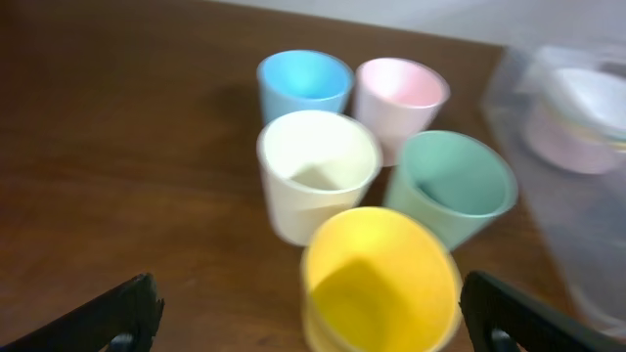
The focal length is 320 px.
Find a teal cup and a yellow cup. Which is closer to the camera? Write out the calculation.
Teal cup: pixel (452, 186), depth ≈ 25.6 cm
Yellow cup: pixel (380, 279), depth ≈ 20.9 cm
Depths: 20.9 < 25.6
Closer: yellow cup
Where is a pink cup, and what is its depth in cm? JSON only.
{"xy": [400, 93], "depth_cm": 31.1}
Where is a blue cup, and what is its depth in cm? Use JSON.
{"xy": [304, 82], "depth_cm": 30.0}
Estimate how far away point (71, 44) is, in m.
0.411
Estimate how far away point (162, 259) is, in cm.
23.2
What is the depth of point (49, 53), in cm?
39.1
